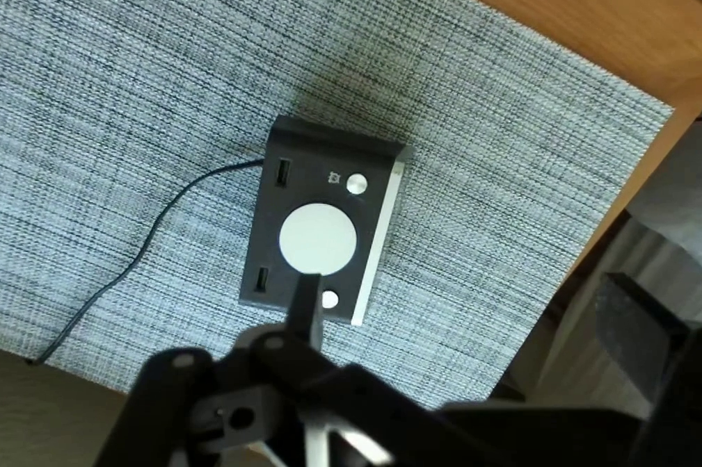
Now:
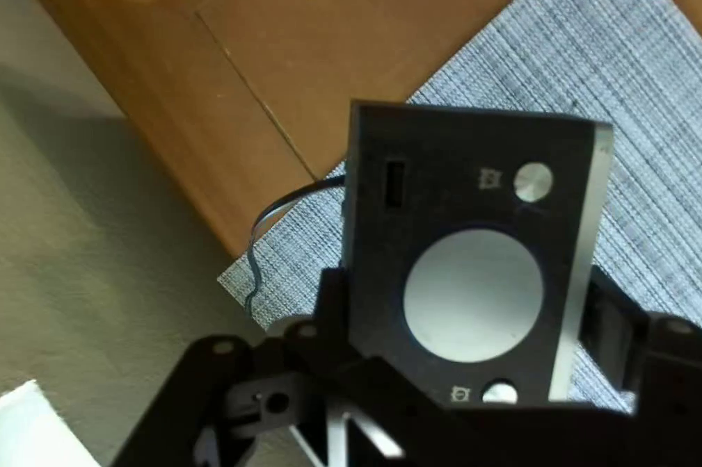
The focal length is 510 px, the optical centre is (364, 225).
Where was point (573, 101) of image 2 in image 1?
out of view
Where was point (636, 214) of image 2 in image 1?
[162, 16]
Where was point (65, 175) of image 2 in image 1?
out of view
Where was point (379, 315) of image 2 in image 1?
moved
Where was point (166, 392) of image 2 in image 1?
on the gripper
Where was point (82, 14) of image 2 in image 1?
out of view
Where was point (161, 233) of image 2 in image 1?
out of view
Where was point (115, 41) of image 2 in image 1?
out of view
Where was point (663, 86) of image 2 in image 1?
out of view
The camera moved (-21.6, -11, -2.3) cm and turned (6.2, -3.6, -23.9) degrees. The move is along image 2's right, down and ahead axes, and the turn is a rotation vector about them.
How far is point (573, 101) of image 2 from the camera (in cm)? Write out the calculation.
Match in image 1: out of view, so can't triangulate
Estimated depth ≈ 31.3 cm
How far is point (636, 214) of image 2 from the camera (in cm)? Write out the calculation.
Match in image 1: (162, 16)
Lens distortion: small
With the camera's turn undone = (162, 16) rotated by (-6.2, 3.6, 23.9) degrees = (289, 27)
Shift in x = 289 − 636 = -347 px
Pixels from centre = 289 − 364 = -75 px
Depth = (focal length × move right − pixels from centre × move ahead) / shift = (510 × (-21.6) − (-75) × (-2.3)) / (-347) = (-11016 − 172.5) / (-347) = -11188.5 / (-347) = 32.2 cm
